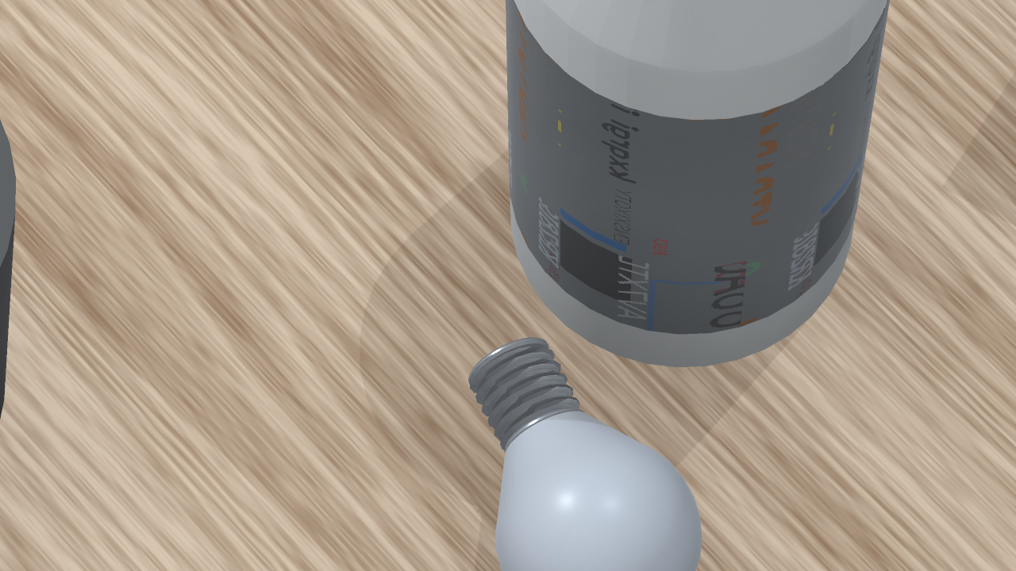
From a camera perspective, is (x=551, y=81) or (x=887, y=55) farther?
(x=887, y=55)

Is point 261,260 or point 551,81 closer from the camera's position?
point 551,81

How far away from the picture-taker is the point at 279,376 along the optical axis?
742 mm

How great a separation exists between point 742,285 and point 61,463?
0.436 feet

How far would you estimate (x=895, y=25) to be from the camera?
77.4 centimetres

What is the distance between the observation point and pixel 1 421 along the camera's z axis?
738 millimetres

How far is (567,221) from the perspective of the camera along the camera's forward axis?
0.705 m

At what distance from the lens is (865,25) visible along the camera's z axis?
652 mm

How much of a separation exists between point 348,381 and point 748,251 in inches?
3.45

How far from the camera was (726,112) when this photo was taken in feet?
2.132

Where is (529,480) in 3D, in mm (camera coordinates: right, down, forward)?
(4, 35, 698)

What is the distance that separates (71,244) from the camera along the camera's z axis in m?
0.754

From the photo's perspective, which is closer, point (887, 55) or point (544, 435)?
point (544, 435)

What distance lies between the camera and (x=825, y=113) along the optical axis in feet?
2.187

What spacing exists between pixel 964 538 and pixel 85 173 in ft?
0.604

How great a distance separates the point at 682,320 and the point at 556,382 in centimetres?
2.7

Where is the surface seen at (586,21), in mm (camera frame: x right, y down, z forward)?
(13, -43, 639)
